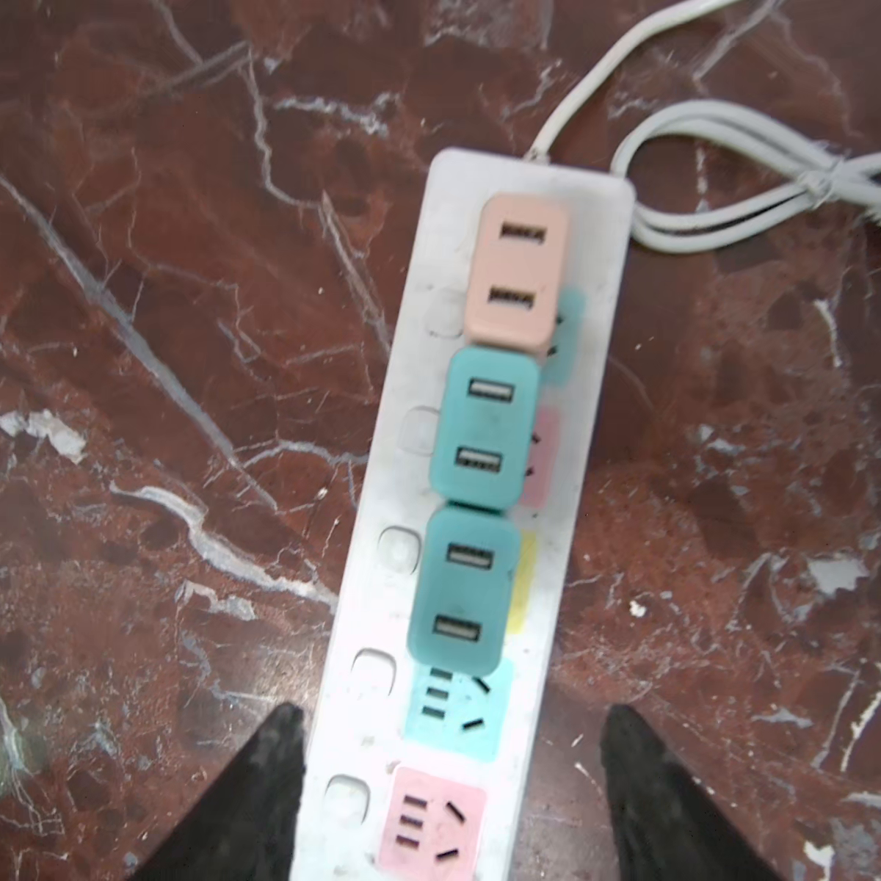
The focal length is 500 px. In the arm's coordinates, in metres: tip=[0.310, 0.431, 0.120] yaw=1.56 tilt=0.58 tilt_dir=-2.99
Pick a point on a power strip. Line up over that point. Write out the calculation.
Power strip: pixel (423, 736)
Going straight down, the gripper lands at: (456, 661)
Offset right in the image ≈ -0.016 m
Offset up in the image ≈ -0.038 m
Image right, in the arm's axes = (cos(yaw), sin(yaw)) = (cos(1.56), sin(1.56)) = (0.011, 1.000)
Image up, in the arm's axes = (-sin(yaw), cos(yaw)) = (-1.000, 0.011)
Move = offset right × image right + offset up × image up = -0.016 × (0.011, 1.000) + (-0.038) × (-1.000, 0.011) = (0.038, -0.016) m
Goal = tip + move = (0.310, 0.431) + (0.038, -0.016) = (0.348, 0.415) m
Distance to move = √(0.038² + (-0.016)²) = 0.041 m
Already lined up (within 0.02 m)? 0.041 ≥ 0.02, so no
